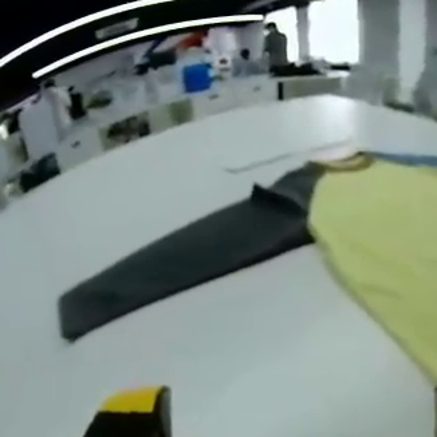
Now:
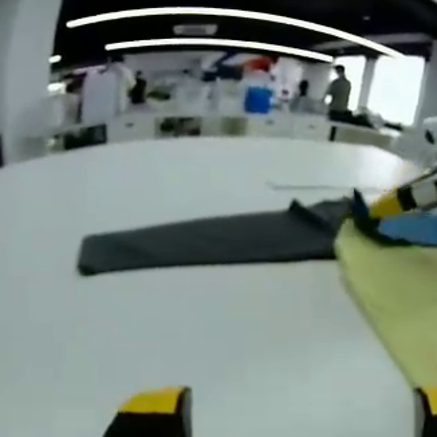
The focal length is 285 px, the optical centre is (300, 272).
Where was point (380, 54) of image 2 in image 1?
[309, 0]
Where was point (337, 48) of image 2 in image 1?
[265, 5]
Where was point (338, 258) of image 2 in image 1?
[316, 239]
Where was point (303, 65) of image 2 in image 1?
[235, 29]
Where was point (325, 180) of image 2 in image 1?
[283, 147]
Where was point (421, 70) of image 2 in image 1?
[355, 6]
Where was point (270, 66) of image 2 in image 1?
[202, 40]
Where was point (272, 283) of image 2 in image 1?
[256, 290]
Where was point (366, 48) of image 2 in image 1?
out of view
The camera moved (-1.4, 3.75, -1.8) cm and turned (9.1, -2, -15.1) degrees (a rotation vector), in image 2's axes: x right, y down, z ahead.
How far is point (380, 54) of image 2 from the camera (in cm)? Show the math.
Match in image 1: (309, 0)
Lens distortion: too large to triangulate
Depth by eye ≈ 454.0 cm
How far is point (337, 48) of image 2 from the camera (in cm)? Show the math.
Match in image 1: (265, 5)
Lens distortion: too large to triangulate
Depth by eye ≈ 504.0 cm
